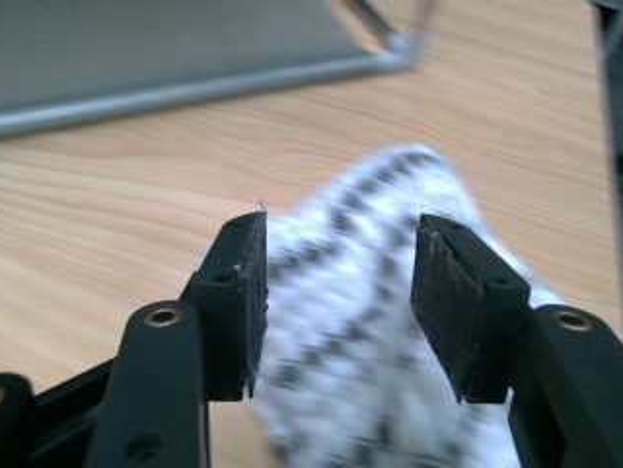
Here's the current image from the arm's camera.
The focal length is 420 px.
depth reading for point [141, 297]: 17.0 cm
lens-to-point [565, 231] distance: 21.6 cm
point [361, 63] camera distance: 27.9 cm
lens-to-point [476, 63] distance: 29.7 cm
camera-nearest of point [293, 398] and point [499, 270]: Point [499, 270]
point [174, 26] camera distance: 28.1 cm
